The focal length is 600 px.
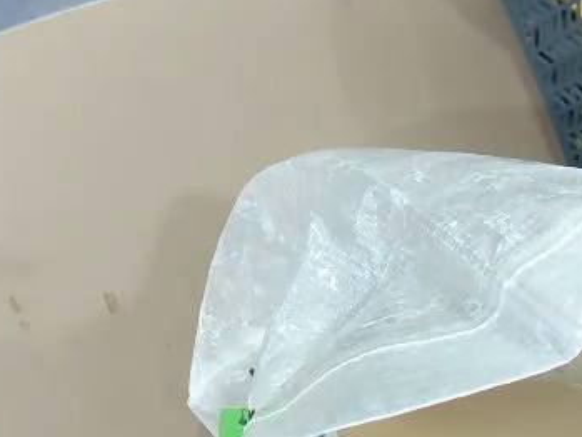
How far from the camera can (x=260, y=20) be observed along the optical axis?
16.27 inches

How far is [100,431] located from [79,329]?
6.4cm

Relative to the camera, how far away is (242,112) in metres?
0.399

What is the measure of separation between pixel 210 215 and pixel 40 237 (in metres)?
0.108

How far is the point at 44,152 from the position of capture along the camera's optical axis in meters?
0.359

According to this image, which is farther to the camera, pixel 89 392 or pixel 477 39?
pixel 477 39

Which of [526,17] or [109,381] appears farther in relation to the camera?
[526,17]

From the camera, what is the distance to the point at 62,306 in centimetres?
34.7

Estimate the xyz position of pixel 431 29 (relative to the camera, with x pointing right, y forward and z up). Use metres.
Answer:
(0.110, 0.453, 0.151)

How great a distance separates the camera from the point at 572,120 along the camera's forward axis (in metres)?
0.449

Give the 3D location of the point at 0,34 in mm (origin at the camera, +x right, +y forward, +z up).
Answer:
(-193, 363, 129)

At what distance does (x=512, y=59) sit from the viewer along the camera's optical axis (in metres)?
0.474

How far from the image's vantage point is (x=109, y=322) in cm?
35.3

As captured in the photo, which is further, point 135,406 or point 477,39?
point 477,39

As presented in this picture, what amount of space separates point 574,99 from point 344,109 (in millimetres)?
188

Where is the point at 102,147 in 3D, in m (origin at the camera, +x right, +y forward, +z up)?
(-0.119, 0.370, 0.047)

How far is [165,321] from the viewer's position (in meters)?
0.363

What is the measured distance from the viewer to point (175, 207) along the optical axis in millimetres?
376

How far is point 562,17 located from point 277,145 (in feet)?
0.795

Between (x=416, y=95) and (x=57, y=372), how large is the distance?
31.5cm

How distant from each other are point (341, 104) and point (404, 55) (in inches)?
2.77
